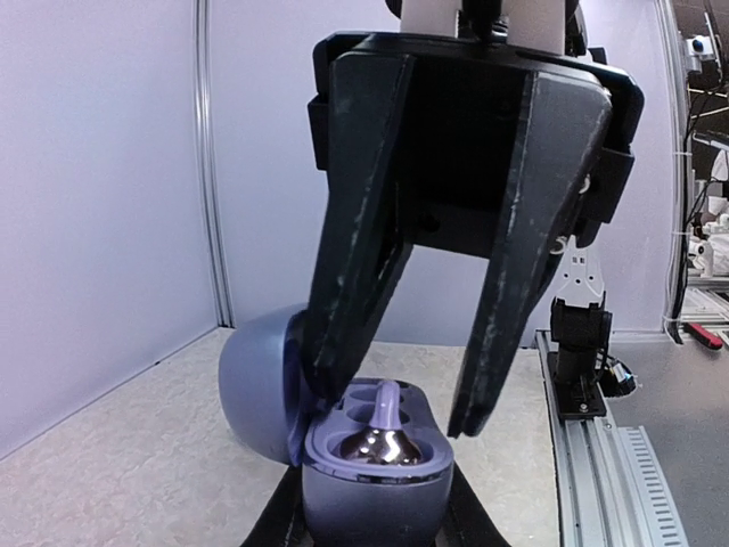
the spot at (296, 52) observed depth:
76.9 cm
viewer distance to the spot at (587, 336):
49.8 cm
closest between the spot at (589, 376) and the spot at (678, 299):
The spot at (589, 376)
spatial distance the spot at (662, 231) to the spot at (589, 376):
36.8 cm
